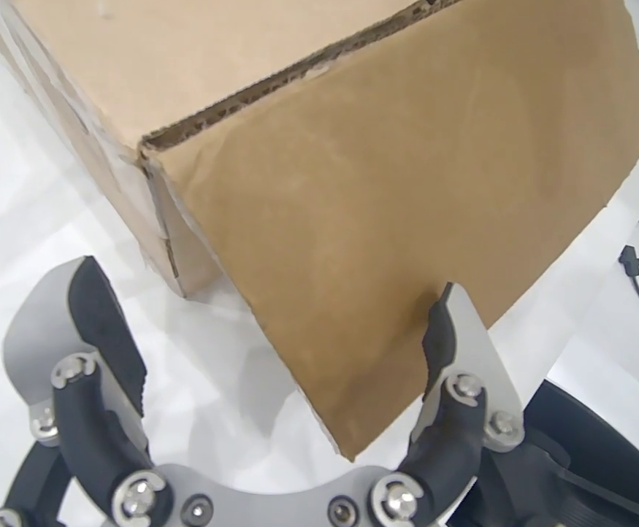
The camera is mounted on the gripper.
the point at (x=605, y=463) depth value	591mm.
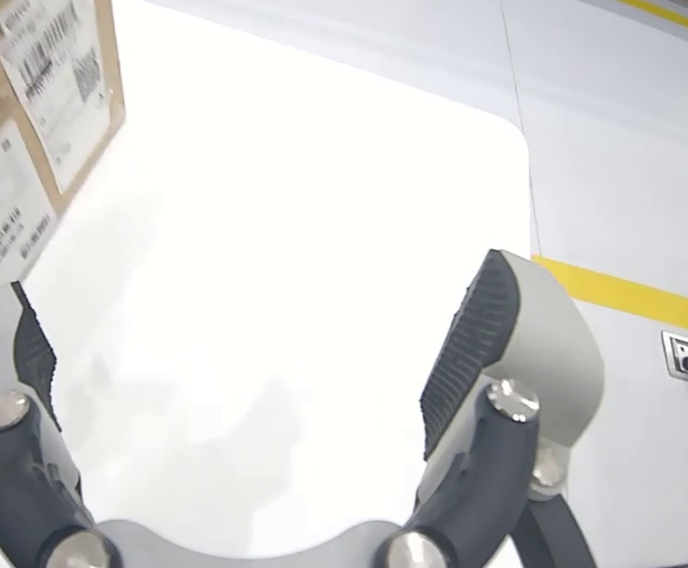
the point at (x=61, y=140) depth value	249mm.
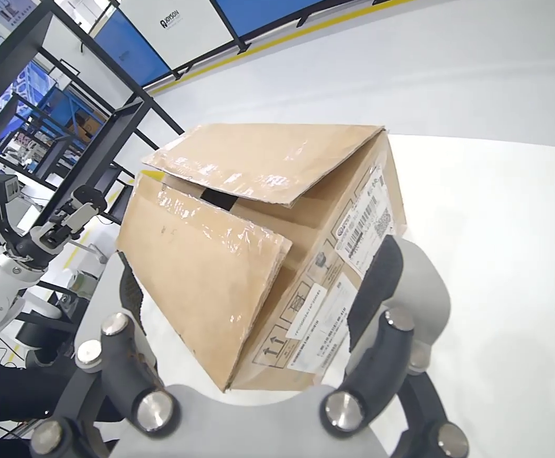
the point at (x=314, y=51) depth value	1935mm.
